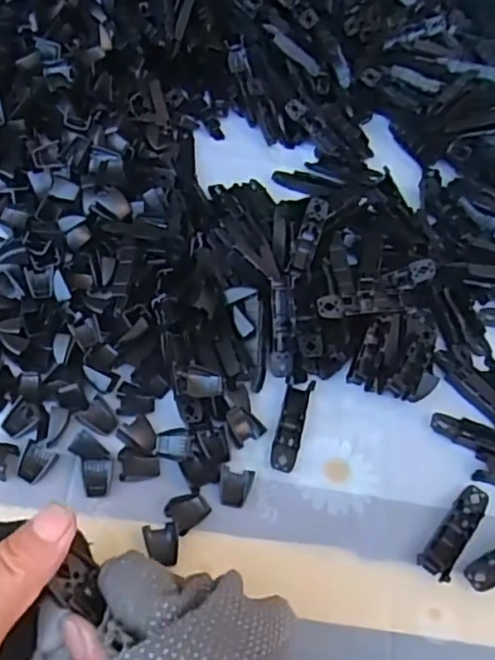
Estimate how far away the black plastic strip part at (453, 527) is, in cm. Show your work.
Endpoints: (484, 491), (430, 572)
True size ≈ 5.4 cm
Apparent size = √((484 − 430)² + (572 − 491)²) = 97 px
Focal length ≈ 630 px
Distance from the camera = focal length × true size ÷ apparent size = 630 × 5.4 ÷ 97 = 35.1 cm
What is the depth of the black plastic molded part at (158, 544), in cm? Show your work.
Endpoints: (168, 522), (168, 567)
True size ≈ 2.4 cm
Apparent size = 567 − 522 = 45 px
Distance from the camera = focal length × true size ÷ apparent size = 630 × 2.4 ÷ 45 = 33.6 cm
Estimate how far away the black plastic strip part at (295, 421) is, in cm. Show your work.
Endpoints: (311, 380), (287, 473)
True size ≈ 5.9 cm
Apparent size = √((311 − 287)² + (473 − 380)²) = 96 px
Distance from the camera = focal length × true size ÷ apparent size = 630 × 5.9 ÷ 96 = 38.7 cm
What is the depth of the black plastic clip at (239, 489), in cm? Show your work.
Endpoints: (227, 466), (227, 506)
True size ≈ 2.3 cm
Apparent size = 506 − 466 = 40 px
Distance from the camera = focal length × true size ÷ apparent size = 630 × 2.3 ÷ 40 = 36.2 cm
